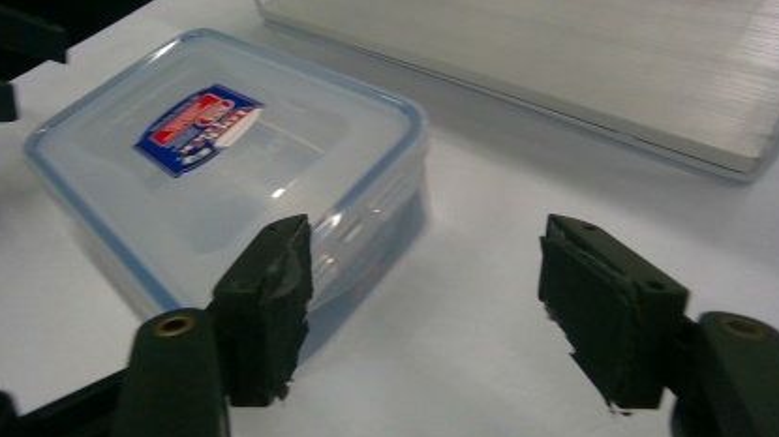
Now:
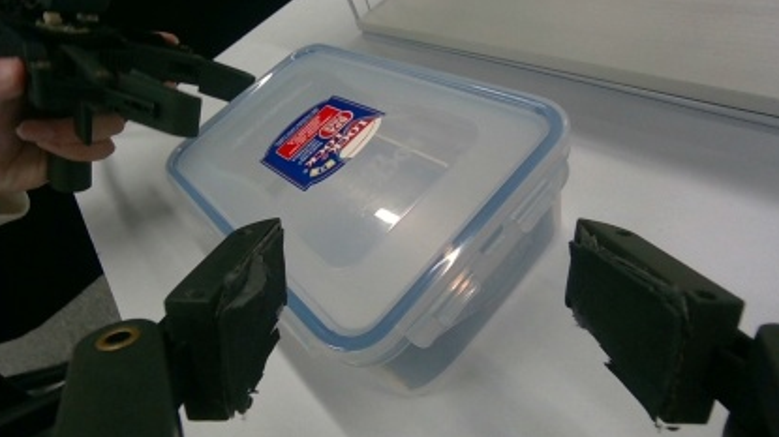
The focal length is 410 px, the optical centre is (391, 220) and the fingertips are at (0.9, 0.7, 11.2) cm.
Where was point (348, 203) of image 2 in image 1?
[219, 191]
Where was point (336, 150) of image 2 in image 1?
[212, 139]
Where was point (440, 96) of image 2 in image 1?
[318, 91]
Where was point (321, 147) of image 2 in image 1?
[198, 135]
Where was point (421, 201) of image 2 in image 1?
[288, 192]
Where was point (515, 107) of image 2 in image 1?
[383, 106]
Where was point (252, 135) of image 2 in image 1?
[126, 120]
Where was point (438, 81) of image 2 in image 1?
[318, 77]
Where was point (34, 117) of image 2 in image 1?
out of view
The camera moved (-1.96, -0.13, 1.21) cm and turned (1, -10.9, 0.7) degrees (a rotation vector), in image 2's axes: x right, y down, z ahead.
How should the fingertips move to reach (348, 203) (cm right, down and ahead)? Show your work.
Match in image 1: (219, 191)
Lens distortion: small
Without the rotation = (219, 191) rotated by (-1, 10.9, -0.7) degrees = (305, 201)
Disparity in x = 305 - 348 = -43 px
Pixels from centre = 305 - 391 = -86 px
Depth = (focal length * move right - pixels from centre * move ahead) / disparity = (410 * (-1.96) - (-86) * 1.21) / (-43) = (-803.6 - (-104.06)) / (-43) = -699.54 / (-43) = 16.3 cm
Right of the camera = (x - centre x) * depth / focal length = (348 - 391) * 16.3 / 410 = -1.7 cm
Down from the camera = (y - centre y) * depth / focal length = (203 - 220) * 16.3 / 410 = -0.7 cm
Offset = (right, down, depth) - fingertips = (-1.7, -0.7, 16.3) - (0.9, 0.7, 11.2) = (-2.6, -1.4, 5.1) cm
Would the fingertips close on that exact spot? no
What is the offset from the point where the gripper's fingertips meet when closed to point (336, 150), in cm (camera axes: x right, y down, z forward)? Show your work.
Match in image 1: (212, 139)
Lens distortion: small
Without the rotation = (212, 139) rotated by (-1, 10.9, -0.7) degrees = (298, 153)
Disparity in x = 298 - 336 = -38 px
Pixels from centre = 298 - 391 = -93 px
Depth = (focal length * move right - pixels from centre * move ahead) / disparity = (410 * (-1.96) - (-93) * 1.21) / (-38) = (-803.6 - (-112.53)) / (-38) = -691.07 / (-38) = 18.2 cm
Right of the camera = (x - centre x) * depth / focal length = (336 - 391) * 18.2 / 410 = -2.4 cm
Down from the camera = (y - centre y) * depth / focal length = (150 - 220) * 18.2 / 410 = -3.1 cm
Offset = (right, down, depth) - fingertips = (-2.4, -3.1, 18.2) - (0.9, 0.7, 11.2) = (-3.3, -3.8, 7.0) cm
Would the fingertips close on that exact spot? no
